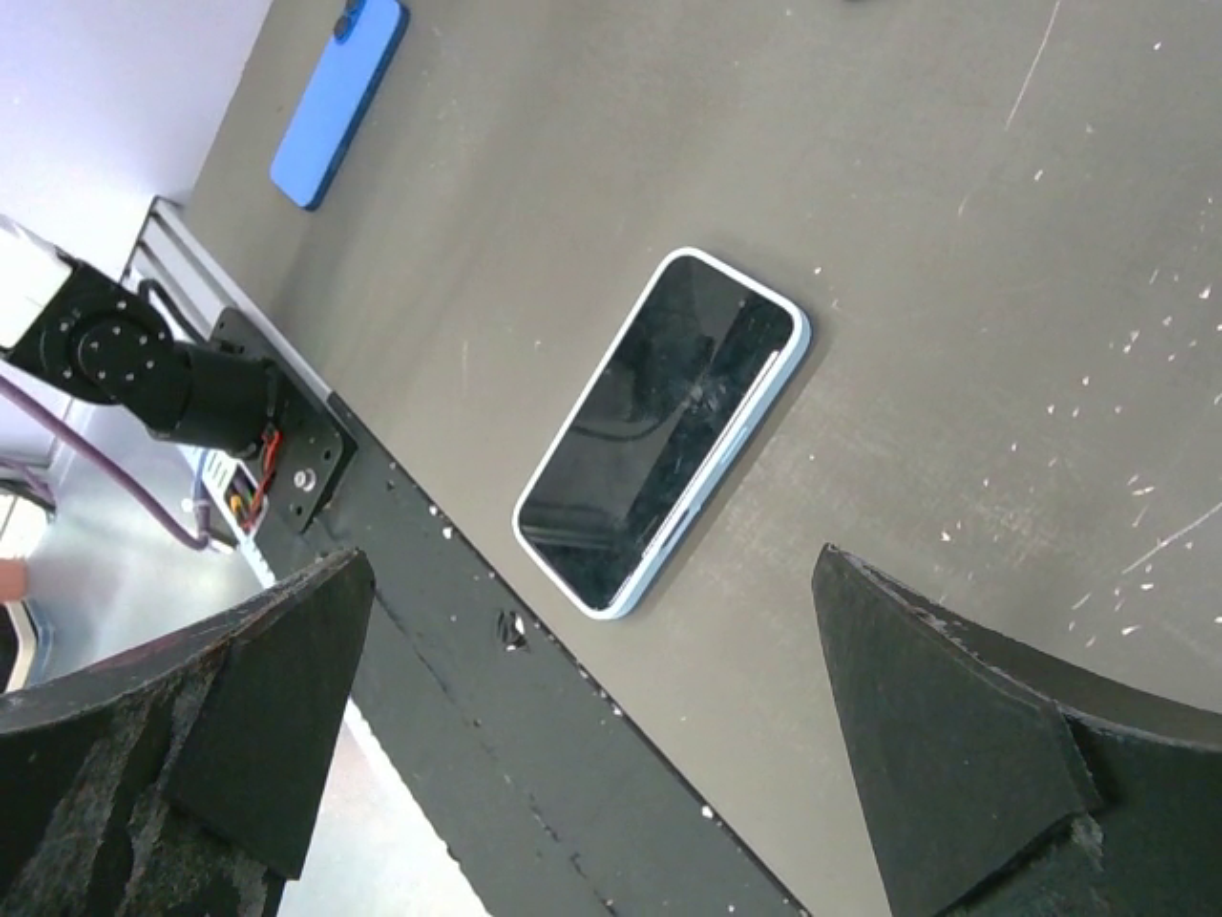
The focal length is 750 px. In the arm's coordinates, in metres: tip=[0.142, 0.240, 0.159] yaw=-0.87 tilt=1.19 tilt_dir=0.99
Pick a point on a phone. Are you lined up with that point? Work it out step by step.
Phone: at (711, 344)
Going straight down, the gripper lands at: (837, 598)
Gap right in the image ≈ -0.039 m
Gap up in the image ≈ 0.101 m
Image right, in the arm's axes = (cos(yaw), sin(yaw)) = (cos(-0.87), sin(-0.87)) = (0.645, -0.764)
Image up, in the arm's axes = (-sin(yaw), cos(yaw)) = (0.764, 0.645)
Move = gap right × image right + gap up × image up = -0.039 × (0.645, -0.764) + 0.101 × (0.764, 0.645) = (0.052, 0.095) m
Target = tip + move = (0.142, 0.240) + (0.052, 0.095) = (0.194, 0.335) m
Length of the move = √(0.052² + 0.095²) = 0.108 m
Lined up (within 0.02 m)? 0.108 ≥ 0.02, so no
